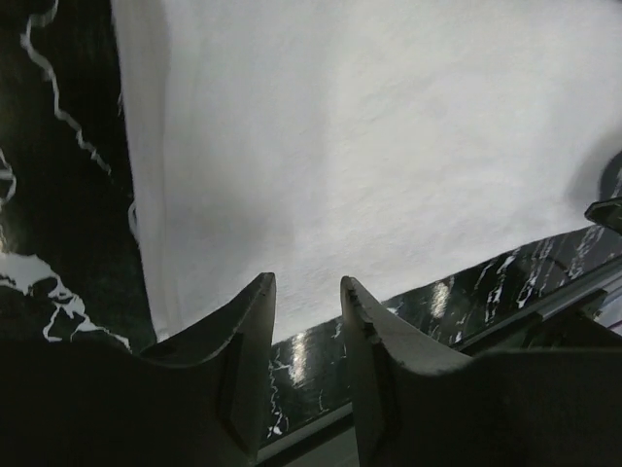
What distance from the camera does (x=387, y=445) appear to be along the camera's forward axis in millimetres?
74

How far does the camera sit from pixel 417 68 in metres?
0.187

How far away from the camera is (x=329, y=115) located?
0.571 feet

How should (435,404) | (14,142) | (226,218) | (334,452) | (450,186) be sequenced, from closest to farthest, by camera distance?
(435,404), (14,142), (226,218), (450,186), (334,452)

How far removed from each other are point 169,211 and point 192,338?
0.086 meters

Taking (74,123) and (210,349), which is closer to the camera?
(210,349)

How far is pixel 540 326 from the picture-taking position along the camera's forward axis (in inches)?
18.42

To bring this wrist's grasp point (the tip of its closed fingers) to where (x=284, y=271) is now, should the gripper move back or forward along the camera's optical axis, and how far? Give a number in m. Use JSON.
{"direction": "forward", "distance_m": 0.052}

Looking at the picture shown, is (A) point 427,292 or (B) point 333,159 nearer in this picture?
(B) point 333,159

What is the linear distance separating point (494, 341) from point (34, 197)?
1.415 ft

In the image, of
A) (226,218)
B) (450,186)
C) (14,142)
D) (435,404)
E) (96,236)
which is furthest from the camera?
(450,186)

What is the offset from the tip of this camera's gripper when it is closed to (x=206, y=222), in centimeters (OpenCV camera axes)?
(-4.4, -2.6, 1.6)

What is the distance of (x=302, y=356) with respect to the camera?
0.243 meters

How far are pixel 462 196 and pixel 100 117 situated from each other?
0.215 m

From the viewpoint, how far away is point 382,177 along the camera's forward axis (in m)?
0.208

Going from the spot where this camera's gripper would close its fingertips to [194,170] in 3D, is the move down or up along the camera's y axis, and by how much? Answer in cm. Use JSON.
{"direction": "up", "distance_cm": 4.6}

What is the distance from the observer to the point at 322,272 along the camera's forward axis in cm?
21.6

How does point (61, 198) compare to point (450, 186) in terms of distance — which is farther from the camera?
point (450, 186)

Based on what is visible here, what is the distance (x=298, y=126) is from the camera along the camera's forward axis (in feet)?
0.553

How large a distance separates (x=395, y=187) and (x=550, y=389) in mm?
191

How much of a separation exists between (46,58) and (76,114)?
0.056 ft

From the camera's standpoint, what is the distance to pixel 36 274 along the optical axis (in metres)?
0.138

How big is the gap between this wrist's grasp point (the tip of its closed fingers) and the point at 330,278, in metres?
0.074

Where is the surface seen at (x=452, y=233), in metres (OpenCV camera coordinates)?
(0.099, -0.003, 0.267)

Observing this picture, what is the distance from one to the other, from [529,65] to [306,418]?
0.280 meters

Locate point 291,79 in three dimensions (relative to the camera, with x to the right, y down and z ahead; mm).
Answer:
(-9, -66, 157)

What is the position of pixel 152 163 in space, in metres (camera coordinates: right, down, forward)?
(-0.061, -0.028, 0.143)
